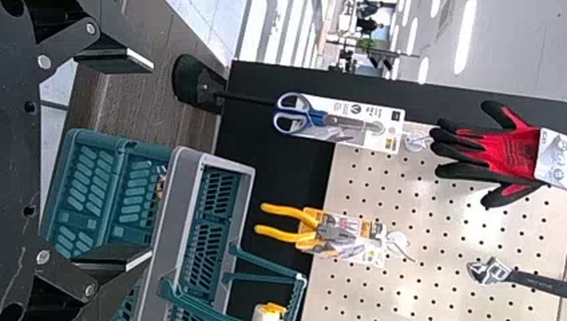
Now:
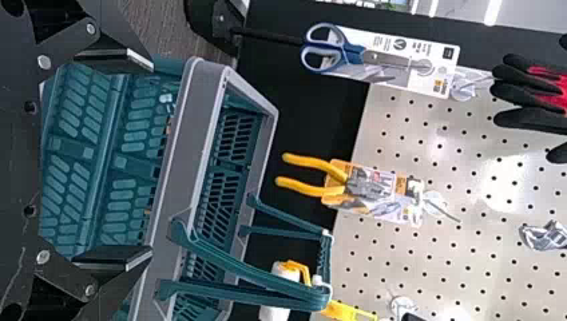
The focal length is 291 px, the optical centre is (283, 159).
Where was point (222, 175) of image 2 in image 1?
[207, 227]
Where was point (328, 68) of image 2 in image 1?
[296, 130]
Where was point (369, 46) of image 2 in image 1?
[330, 111]
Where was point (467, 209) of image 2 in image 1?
[428, 247]
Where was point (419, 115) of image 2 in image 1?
[379, 166]
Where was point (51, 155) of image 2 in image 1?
[60, 226]
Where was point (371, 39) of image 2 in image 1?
[331, 105]
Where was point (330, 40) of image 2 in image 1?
[298, 107]
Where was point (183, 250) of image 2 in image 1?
[170, 304]
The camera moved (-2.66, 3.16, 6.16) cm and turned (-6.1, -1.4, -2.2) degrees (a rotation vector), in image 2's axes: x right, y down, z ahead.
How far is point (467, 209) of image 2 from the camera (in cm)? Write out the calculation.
Same point in image 1: (428, 247)
Lens distortion: small
Corrected for the turn = (428, 247) rotated by (6.1, 1.4, 2.2) degrees = (430, 220)
Disparity in x = 430 - 467 = -37 px
Pixels from centre = 430 - 283 = 147 px
Depth = (focal length * move right - pixels from centre * move ahead) / disparity = (291 * (-2.66) - 147 * 6.16) / (-37) = (-774.06 - 905.52) / (-37) = -1679.58 / (-37) = 45.4 cm
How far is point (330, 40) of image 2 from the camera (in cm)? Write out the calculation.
Same point in image 1: (298, 107)
Lens distortion: small
Corrected for the turn = (298, 107) rotated by (6.1, 1.4, 2.2) degrees = (308, 75)
Disparity in y = 75 - 40 = 35 px
Pixels from centre = 75 - 159 = -84 px
Depth = (focal length * move down - pixels from centre * move ahead) / disparity = (291 * 3.16 - (-84) * 6.16) / 35 = (919.56 - (-517.44)) / 35 = 1437 / 35 = 41.1 cm
